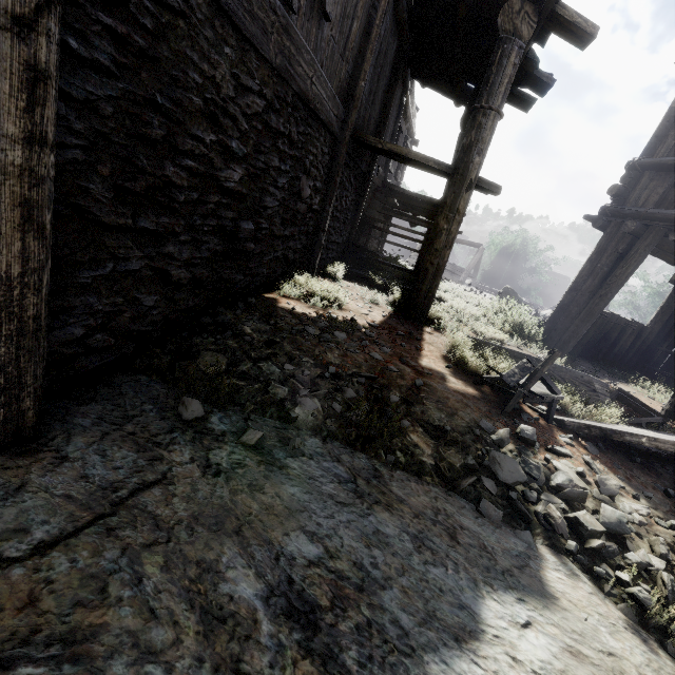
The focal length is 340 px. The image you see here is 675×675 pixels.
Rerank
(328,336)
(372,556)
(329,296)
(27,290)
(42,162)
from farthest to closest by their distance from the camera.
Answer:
(329,296)
(328,336)
(372,556)
(27,290)
(42,162)

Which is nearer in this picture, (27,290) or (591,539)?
(27,290)

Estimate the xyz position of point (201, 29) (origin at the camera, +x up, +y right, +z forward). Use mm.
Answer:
(1982, -871, 2168)

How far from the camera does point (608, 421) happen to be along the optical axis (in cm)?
368

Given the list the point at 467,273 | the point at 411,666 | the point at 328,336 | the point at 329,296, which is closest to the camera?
the point at 411,666

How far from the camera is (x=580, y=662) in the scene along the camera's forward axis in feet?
4.90

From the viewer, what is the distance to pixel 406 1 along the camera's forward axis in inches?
242

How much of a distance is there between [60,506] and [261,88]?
3.26 meters

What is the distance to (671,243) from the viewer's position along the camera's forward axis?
6488 millimetres

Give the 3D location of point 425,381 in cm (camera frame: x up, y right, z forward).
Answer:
(-45, 90, 347)

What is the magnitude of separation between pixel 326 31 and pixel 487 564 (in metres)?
5.22

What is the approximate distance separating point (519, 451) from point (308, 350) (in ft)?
6.74

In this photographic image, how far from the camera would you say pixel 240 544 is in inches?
56.3

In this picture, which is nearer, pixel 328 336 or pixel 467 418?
pixel 467 418

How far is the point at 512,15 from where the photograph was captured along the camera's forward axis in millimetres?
4836

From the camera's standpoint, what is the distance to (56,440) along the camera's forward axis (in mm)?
1677

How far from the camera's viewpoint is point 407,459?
250cm

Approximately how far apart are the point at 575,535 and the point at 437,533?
3.59 ft

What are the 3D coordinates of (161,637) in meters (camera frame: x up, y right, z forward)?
(-0.92, -0.54, 1.04)

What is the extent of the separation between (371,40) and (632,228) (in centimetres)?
551

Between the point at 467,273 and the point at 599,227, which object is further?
the point at 467,273

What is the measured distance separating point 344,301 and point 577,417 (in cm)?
321

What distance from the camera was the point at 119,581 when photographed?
3.77ft
